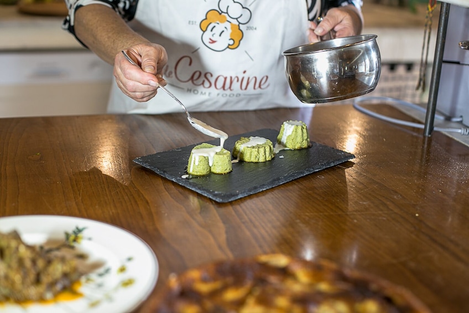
What distance separates the black slate board at 244,170 from the camera? Measure in cm. -> Maybe 110.0 centimeters.
What distance separates the metal spoon at 190,118 from the camera? Measure in cm. -> Maybe 119.2 centimeters.
What distance separates pixel 361,116 from the camera? Measure in cm. -> Maybe 138.4 centimeters.
What distance separates pixel 225,237 from the camera? Measure in cm. -> Maybe 92.4 centimeters.
What distance separates pixel 182,214 from the camera? Measure in cm. -> Maybe 97.3 centimeters.
What distance separates pixel 172,70 from the camera? Measure in cm. -> Maybe 140.1 centimeters.
Estimate the real-world distance between pixel 172,70 and the metal spoon at 190,118. Measure in cm. -> That's roughly 23.3 centimeters.
Distance from the black slate board at 244,170 to pixel 182,214? Measure in cm. -> It comes to 15.8 centimeters.
